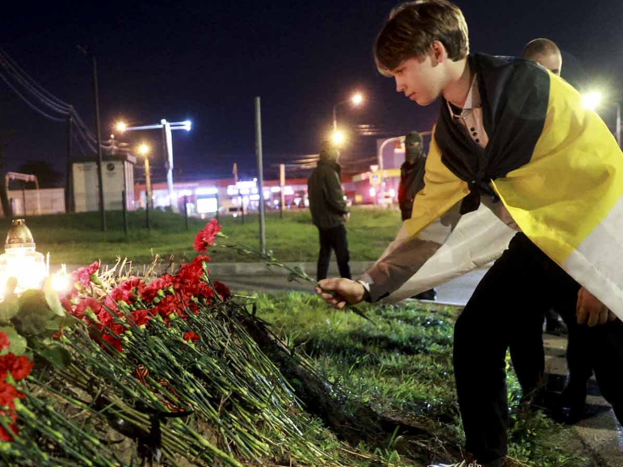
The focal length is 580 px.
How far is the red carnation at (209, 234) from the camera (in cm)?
302.0
